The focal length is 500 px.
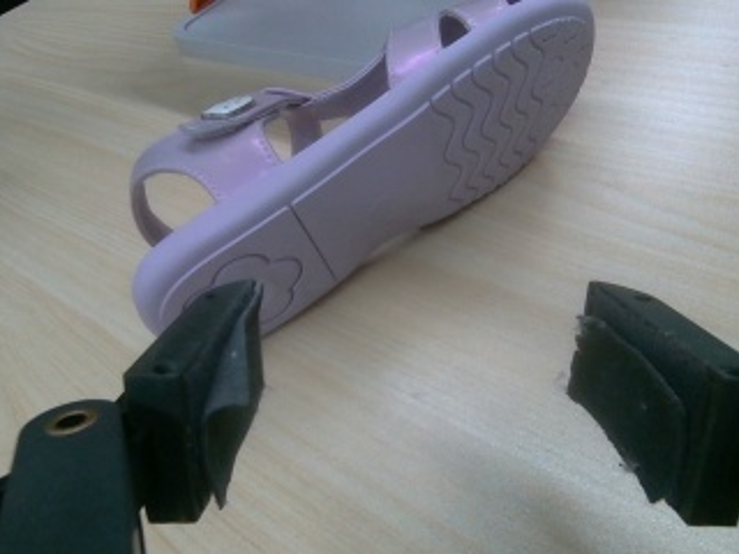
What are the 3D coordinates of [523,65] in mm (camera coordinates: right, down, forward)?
(47, -65, 154)

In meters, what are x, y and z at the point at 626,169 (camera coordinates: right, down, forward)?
(0.100, -0.042, 0.194)

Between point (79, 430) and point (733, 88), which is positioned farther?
point (733, 88)

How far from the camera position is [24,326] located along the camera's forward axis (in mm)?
206

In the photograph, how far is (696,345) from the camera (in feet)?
0.229

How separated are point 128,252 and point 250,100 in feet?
0.344

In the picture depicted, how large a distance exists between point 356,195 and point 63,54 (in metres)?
0.360

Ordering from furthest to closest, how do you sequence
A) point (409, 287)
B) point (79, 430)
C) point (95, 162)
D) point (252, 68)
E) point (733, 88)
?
1. point (252, 68)
2. point (95, 162)
3. point (733, 88)
4. point (409, 287)
5. point (79, 430)

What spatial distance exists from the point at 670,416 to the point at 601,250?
4.42 inches

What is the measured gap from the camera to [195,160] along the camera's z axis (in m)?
0.147

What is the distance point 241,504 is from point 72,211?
7.23 inches

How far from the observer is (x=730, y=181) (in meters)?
0.180

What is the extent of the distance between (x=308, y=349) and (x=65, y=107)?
272 millimetres

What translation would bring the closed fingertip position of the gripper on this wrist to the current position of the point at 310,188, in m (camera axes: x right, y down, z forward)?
(-0.026, -0.031, 0.028)

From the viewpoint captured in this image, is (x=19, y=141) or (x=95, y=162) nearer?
(x=95, y=162)

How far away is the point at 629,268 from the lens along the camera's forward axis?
0.543 feet

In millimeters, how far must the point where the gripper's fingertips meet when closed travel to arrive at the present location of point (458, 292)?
65

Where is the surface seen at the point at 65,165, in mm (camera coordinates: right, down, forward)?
(-169, -63, 279)

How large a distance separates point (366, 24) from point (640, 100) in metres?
0.165

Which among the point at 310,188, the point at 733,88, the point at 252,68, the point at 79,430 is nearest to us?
the point at 79,430

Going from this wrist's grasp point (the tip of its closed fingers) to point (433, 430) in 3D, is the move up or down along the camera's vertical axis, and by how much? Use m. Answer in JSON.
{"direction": "down", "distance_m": 0.038}

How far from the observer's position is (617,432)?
0.273ft

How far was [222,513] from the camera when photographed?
142mm

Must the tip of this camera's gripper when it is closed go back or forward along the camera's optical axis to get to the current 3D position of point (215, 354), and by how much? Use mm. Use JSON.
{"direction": "back", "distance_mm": 37}

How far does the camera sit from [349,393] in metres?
0.157

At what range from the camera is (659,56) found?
235 mm

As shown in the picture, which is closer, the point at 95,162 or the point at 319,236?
the point at 319,236
